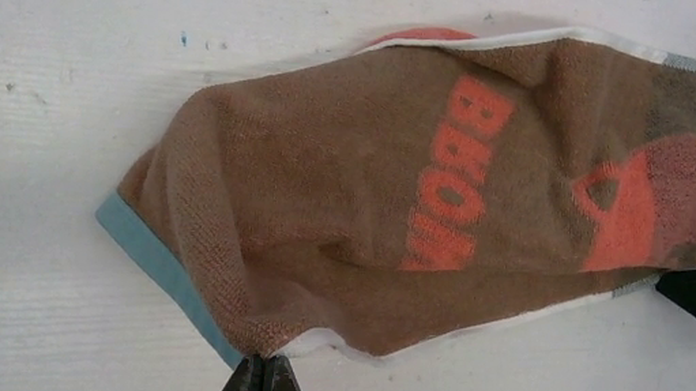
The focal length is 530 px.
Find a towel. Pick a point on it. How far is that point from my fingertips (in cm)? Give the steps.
Where the fingertips would meet: at (268, 362), depth ≈ 14.8 cm
Towel: at (439, 181), depth ≈ 27.4 cm
Forward = object depth - fingertip depth = 27.4 - 14.8 = 12.6 cm
Right of the fingertips ≈ 8.1 cm
Down from the fingertips ≈ -7.2 cm
Total distance = sqrt(forward^2 + right^2 + down^2) = sqrt(12.6^2 + 8.1^2 + (-7.2)^2) = 16.6 cm
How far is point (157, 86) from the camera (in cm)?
24.2
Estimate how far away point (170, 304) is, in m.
0.265
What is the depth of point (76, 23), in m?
0.228
